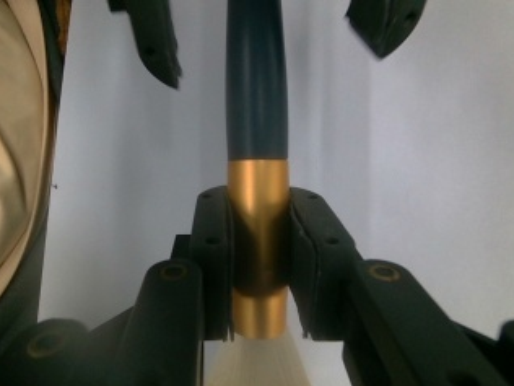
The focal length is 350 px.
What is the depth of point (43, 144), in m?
0.258
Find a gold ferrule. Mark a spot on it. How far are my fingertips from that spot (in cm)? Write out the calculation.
Where the fingertips would meet: at (253, 215), depth ≈ 11.2 cm
Gold ferrule: at (257, 176), depth ≈ 8.7 cm
Forward = object depth − fingertip depth = 8.7 − 11.2 = -2.5 cm
Right of the fingertips ≈ -0.1 cm
Down from the fingertips ≈ -1.1 cm
Total distance = √(forward² + right² + down²) = √((-2.5)² + (-0.1)² + (-1.1)²) = 2.7 cm
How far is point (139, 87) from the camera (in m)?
0.162
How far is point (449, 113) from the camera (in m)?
0.149
